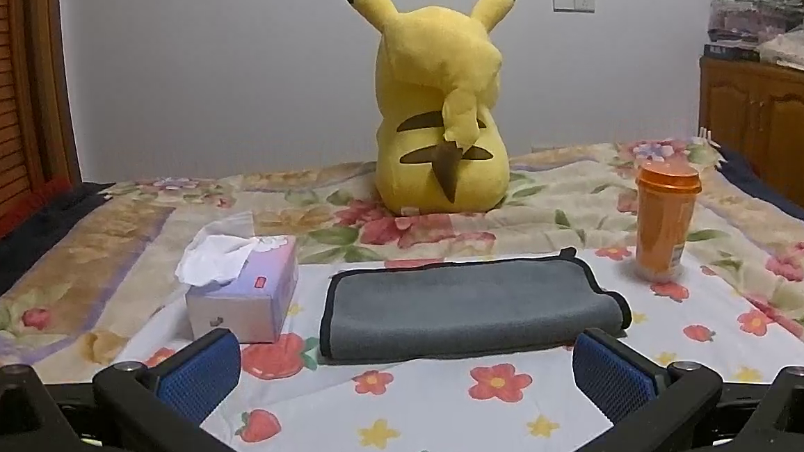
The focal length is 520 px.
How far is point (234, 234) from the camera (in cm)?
56.5
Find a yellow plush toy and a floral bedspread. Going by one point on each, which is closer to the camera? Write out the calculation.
Yellow plush toy: at (441, 151), depth ≈ 80.8 cm
Floral bedspread: at (71, 314), depth ≈ 52.3 cm
Comparison: 52.3 < 80.8
Closer: floral bedspread
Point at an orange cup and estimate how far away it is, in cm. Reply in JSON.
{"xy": [666, 186], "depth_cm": 53.2}
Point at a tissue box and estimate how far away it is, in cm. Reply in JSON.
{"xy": [252, 304], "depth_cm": 46.8}
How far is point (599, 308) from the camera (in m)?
0.472
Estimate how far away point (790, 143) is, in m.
1.360
